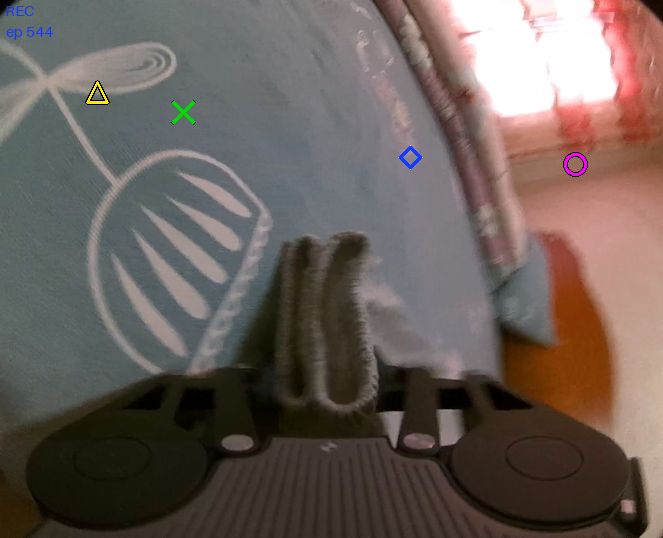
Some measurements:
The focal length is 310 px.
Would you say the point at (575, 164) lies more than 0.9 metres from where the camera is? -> yep
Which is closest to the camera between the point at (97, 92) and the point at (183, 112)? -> point at (97, 92)
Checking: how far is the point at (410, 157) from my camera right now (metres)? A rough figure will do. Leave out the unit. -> 0.41
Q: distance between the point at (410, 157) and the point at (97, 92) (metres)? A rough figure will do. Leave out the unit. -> 0.41
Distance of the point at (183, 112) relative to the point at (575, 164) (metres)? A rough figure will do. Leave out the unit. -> 2.95
